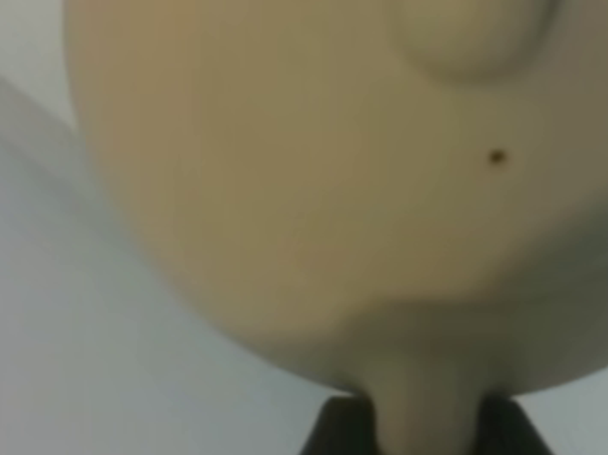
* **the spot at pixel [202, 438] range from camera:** 38.9 centimeters.
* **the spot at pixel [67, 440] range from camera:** 38.0 centimeters.
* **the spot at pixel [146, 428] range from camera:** 38.7 centimeters.
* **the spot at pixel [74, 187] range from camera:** 40.3 centimeters.
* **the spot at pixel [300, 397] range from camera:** 39.5 centimeters.
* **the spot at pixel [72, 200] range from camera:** 40.2 centimeters.
